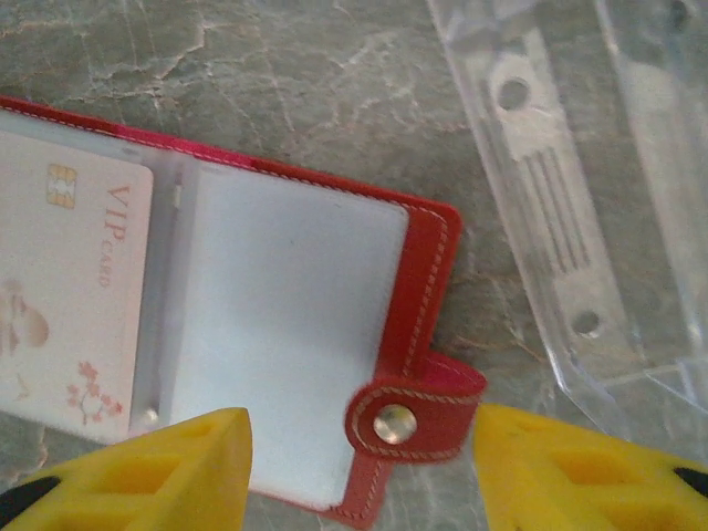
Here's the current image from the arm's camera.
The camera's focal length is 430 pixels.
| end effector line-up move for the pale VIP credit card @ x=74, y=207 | Left by 8.3 cm, then up by 3.2 cm. |
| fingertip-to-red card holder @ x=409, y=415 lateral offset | Right by 1.2 cm. |
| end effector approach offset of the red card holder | 1.0 cm. |
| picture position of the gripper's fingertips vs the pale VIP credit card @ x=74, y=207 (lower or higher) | Lower. |
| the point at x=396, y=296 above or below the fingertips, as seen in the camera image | Above. |
